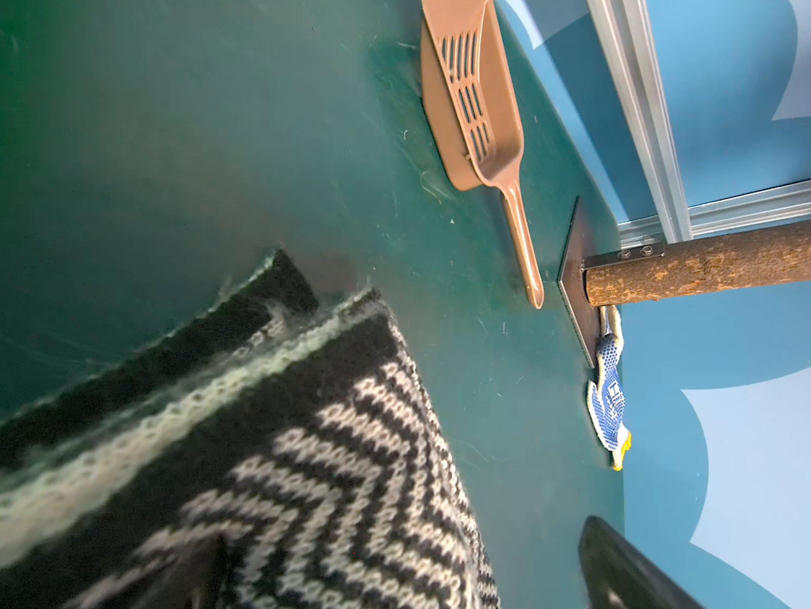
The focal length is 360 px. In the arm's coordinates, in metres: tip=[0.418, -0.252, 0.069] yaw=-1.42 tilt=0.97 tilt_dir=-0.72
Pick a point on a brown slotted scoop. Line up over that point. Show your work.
Brown slotted scoop: pixel (472, 157)
Spot straight below the gripper: (290, 465)
Error right in the picture ≈ 0.096 m
Error up in the picture ≈ 0.140 m
Picture right, in the arm's axes = (cos(yaw), sin(yaw)) = (cos(-1.42), sin(-1.42)) = (0.150, -0.989)
Picture up, in the arm's axes = (-sin(yaw), cos(yaw)) = (0.989, 0.150)
Move = error right × picture right + error up × picture up = 0.096 × (0.150, -0.989) + 0.140 × (0.989, 0.150) = (0.153, -0.074) m
New position = tip + move = (0.418, -0.252) + (0.153, -0.074) = (0.571, -0.326) m
Length of the move = √(0.153² + (-0.074)²) = 0.170 m
Lined up before the move (within 0.02 m)? 0.170 ≥ 0.02, so no
